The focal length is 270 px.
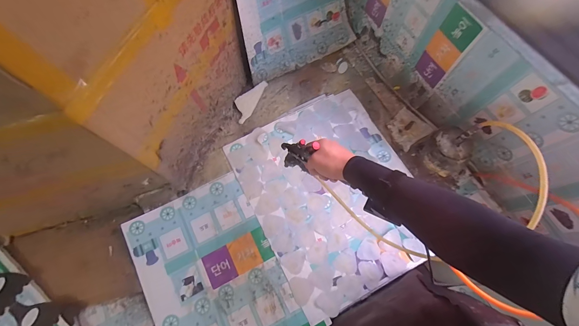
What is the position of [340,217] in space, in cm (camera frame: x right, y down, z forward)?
(13.3, 14.2, 69.6)

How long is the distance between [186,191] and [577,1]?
2.753 feet

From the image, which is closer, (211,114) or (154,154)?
(154,154)

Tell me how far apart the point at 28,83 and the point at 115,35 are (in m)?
0.14

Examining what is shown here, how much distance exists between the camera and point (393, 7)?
69.6 centimetres

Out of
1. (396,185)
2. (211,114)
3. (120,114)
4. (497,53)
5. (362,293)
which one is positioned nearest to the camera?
(396,185)

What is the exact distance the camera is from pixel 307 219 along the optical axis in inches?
27.36

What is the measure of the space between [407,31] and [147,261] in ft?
2.94

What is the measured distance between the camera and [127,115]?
19.01 inches

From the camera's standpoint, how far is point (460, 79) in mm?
624

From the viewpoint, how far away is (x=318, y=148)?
0.48m

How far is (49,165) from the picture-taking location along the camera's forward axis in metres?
0.50

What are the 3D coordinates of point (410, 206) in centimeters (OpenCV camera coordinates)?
(17.7, 6.4, 39.0)

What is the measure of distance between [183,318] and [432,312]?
1.839ft

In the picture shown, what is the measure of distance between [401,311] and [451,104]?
1.711 ft

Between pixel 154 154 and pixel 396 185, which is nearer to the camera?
pixel 396 185

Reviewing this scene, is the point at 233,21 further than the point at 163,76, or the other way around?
the point at 233,21

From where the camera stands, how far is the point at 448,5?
0.56 meters

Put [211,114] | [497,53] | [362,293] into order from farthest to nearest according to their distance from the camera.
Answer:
[211,114]
[362,293]
[497,53]

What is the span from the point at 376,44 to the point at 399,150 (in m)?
0.34

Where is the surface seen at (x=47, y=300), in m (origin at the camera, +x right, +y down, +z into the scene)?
(-0.613, 0.347, 0.675)

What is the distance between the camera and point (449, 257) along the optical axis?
362 mm

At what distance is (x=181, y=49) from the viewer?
0.55 meters
